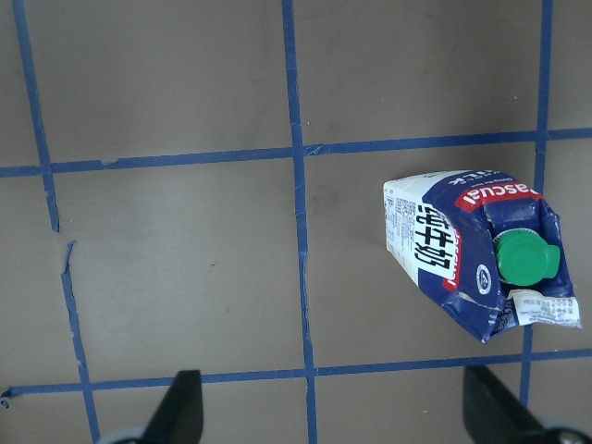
Give me the range from the camera to pixel <98, 257>.
=> About 44.1 centimetres
Depth to pixel <491, 160>, please.
=> About 42.5 centimetres
How far is it from pixel <295, 337> over to pixel <554, 363>?
=> About 29.1 centimetres
In this picture, how far from the camera is pixel <554, 363>?
=> About 47.7 centimetres
Any idea how far pixel <316, 312> is from pixel <63, 256>?
=> About 26.8 centimetres
